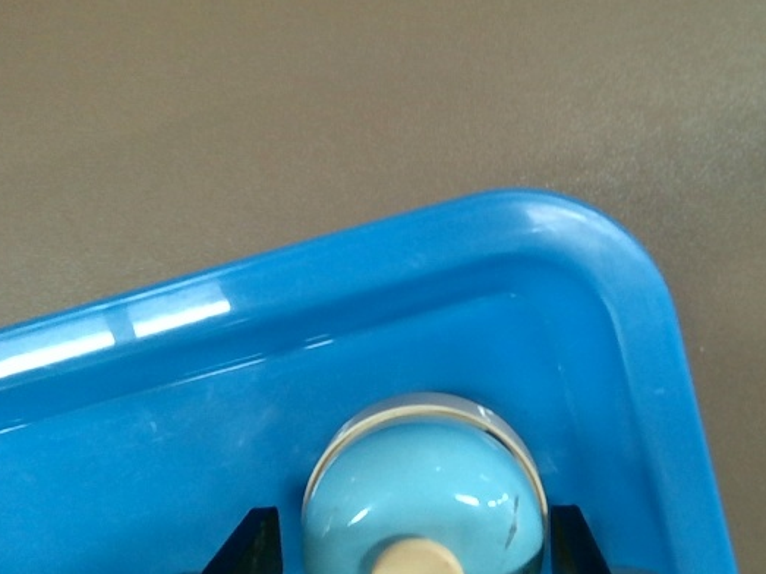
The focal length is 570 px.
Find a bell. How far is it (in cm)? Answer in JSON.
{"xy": [418, 543], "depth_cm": 11.8}
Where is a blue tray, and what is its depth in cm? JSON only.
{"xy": [418, 236], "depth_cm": 12.1}
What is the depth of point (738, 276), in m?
0.15
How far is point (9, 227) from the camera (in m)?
0.15
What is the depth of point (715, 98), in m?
0.15
